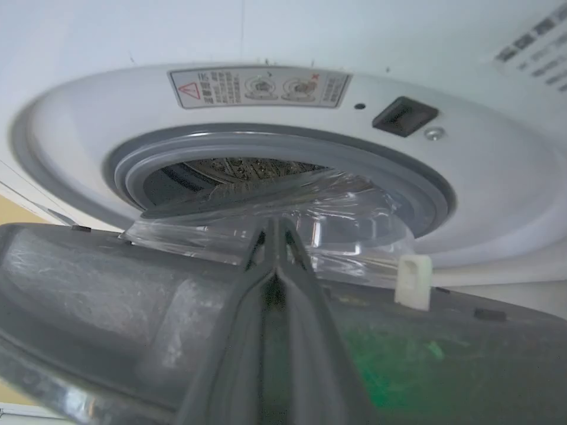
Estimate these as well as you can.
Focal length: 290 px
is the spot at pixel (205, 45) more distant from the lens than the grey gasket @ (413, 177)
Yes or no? No
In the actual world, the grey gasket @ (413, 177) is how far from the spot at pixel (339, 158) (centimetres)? My estimate is 5.6 cm.
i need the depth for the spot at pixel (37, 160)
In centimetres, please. Around 22.7 cm.
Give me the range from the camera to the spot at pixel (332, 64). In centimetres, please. Estimated at 9.2 cm.
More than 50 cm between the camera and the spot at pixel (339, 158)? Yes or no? No
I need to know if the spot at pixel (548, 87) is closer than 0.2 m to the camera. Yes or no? Yes
